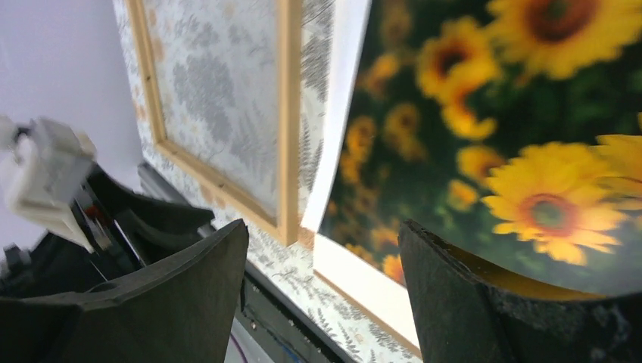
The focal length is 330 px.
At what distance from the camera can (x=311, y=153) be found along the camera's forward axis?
285 mm

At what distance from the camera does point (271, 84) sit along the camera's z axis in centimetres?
29.6

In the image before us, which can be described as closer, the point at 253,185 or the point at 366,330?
the point at 366,330

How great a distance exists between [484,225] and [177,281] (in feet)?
0.564

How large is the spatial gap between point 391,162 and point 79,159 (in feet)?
0.632

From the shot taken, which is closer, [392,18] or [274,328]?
[392,18]

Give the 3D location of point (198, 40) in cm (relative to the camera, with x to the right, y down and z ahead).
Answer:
(-14.0, -16.2, 36.3)

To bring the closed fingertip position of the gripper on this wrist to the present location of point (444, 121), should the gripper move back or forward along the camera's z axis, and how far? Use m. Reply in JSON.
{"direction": "forward", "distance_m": 0.041}

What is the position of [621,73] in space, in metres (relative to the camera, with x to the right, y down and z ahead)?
(0.120, -0.045, 0.131)

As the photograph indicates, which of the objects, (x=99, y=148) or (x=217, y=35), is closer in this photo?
(x=217, y=35)

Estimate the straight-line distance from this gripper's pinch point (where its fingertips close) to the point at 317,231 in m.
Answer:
0.157

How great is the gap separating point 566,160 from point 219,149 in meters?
0.353

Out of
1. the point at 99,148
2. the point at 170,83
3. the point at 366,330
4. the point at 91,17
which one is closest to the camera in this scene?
the point at 366,330

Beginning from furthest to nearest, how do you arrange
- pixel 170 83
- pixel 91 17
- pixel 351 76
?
pixel 91 17 > pixel 170 83 > pixel 351 76

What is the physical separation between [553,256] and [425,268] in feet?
0.348

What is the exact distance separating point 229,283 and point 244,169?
270 millimetres

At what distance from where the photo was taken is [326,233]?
0.296m

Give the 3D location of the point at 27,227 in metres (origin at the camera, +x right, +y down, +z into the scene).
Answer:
(-0.558, 0.079, 0.609)

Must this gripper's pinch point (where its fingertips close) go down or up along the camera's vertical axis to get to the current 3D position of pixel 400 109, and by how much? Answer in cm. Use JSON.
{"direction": "up", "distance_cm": 6.7}

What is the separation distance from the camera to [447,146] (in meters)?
0.193

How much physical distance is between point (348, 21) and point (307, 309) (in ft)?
0.983

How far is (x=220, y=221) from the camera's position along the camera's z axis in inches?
18.64

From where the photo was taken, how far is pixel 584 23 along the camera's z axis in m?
0.135

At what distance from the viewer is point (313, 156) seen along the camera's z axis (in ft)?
0.934

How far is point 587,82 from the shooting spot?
14.0 cm

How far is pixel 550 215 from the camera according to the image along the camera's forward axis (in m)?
0.165

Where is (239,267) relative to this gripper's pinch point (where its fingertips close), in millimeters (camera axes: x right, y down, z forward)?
(-34, 15, -16)
